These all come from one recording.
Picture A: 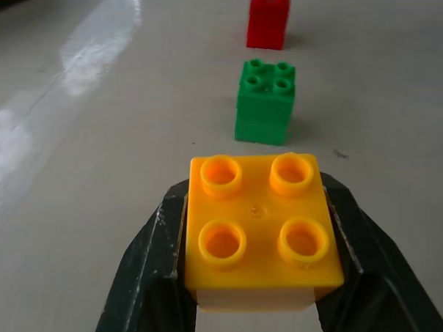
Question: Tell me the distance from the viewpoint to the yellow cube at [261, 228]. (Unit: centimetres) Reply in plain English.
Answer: Roughly 6.8 cm from the viewpoint.

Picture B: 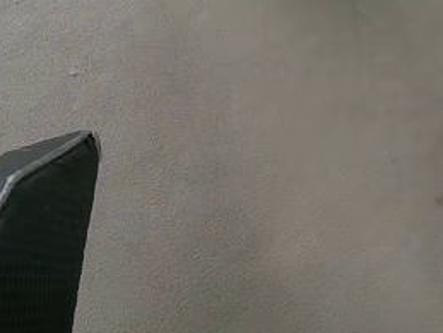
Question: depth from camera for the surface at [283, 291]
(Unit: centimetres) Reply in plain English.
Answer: The camera is 12.7 cm from the surface at [283, 291].

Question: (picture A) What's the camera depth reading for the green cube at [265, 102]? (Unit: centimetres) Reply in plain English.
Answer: Somewhere near 15.9 cm.

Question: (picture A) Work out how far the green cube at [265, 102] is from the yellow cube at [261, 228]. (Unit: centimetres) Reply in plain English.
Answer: About 10.5 cm, straight-line.

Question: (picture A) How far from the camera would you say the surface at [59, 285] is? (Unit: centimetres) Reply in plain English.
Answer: 13.2 cm or so.

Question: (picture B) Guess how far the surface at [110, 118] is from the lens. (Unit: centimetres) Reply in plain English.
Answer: Somewhere near 13.6 cm.

